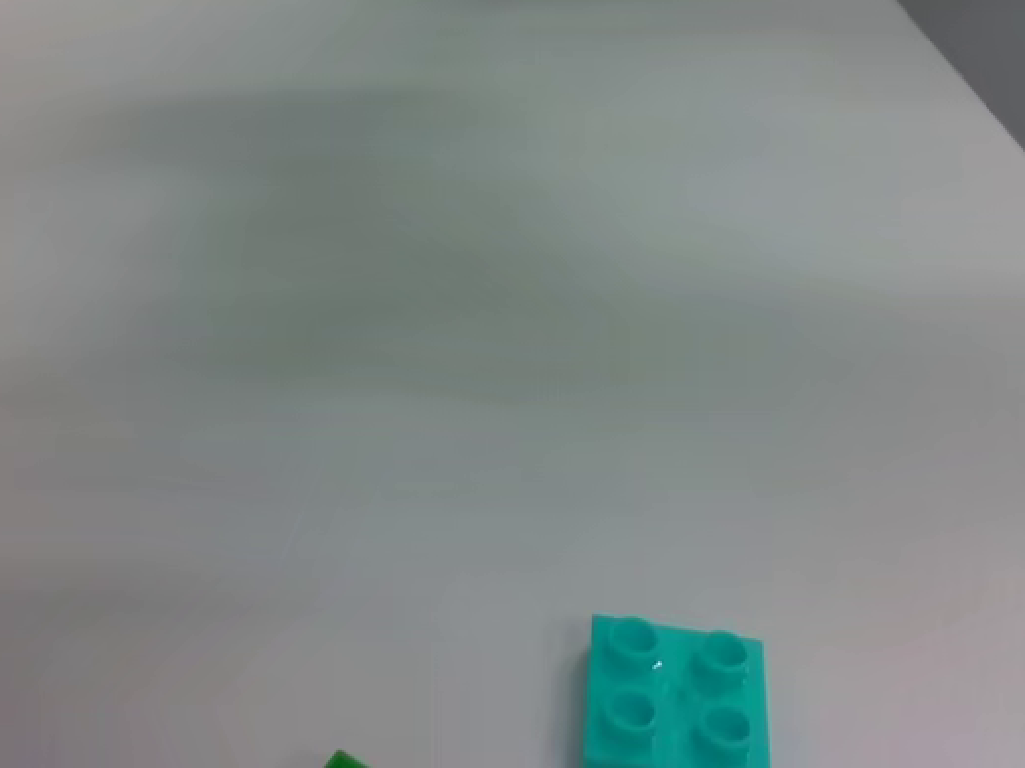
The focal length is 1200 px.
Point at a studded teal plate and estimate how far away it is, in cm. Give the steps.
Pixel: (674, 690)
Opposite edges: (583, 691), (765, 691)
Span in pixels = 765 - 583 = 182 px
True span ≈ 3.2 cm
Depth = focal length × true span / span in pixels = 1200 × 3.2 / 182 = 21.1 cm
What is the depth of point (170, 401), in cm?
30.3
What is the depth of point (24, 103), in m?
0.451
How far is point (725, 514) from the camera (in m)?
0.264
